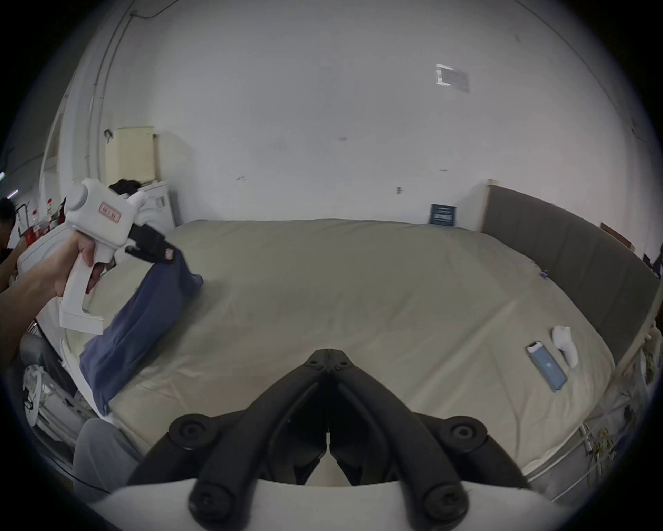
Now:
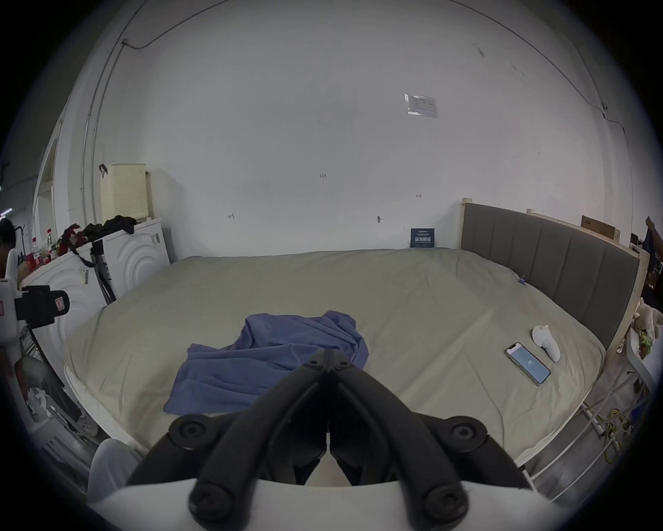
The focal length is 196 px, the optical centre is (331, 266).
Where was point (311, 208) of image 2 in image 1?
[327, 174]
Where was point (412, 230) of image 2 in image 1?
[433, 206]
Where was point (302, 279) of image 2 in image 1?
[314, 247]
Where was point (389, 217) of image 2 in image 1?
[409, 190]
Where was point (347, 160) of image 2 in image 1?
[369, 125]
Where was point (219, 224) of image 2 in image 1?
[228, 187]
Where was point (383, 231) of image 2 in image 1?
[401, 204]
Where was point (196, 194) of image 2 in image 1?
[205, 156]
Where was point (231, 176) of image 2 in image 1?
[243, 137]
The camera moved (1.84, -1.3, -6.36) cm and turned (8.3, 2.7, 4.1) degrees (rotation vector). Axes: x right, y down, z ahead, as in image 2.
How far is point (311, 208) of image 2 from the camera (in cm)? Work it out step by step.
Match in image 1: (327, 174)
Lens distortion: small
Corrected for the turn = (327, 174) rotated by (-8.3, -2.7, -4.1) degrees = (313, 207)
Disparity in x = 313 - 311 = 2 px, too small to triangulate
Estimated depth ≈ 117.1 cm
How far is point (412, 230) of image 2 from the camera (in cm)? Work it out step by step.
Match in image 1: (433, 206)
Lens distortion: too large to triangulate
Estimated depth ≈ 120.4 cm
